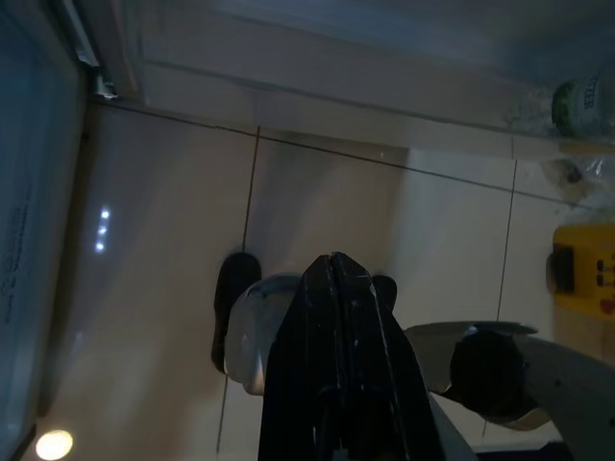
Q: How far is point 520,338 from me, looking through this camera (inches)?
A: In camera coordinates, point 520,338 has a depth of 15.4 in.
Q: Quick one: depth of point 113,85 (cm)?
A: The camera sees point 113,85 at a depth of 52.1 cm.
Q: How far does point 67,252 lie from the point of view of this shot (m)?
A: The camera sees point 67,252 at a depth of 0.567 m.
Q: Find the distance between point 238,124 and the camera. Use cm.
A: From where the picture was taken, point 238,124 is about 65.5 cm away.
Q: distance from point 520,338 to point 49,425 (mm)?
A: The distance from point 520,338 to point 49,425 is 658 mm.
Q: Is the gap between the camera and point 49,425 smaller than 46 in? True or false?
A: True
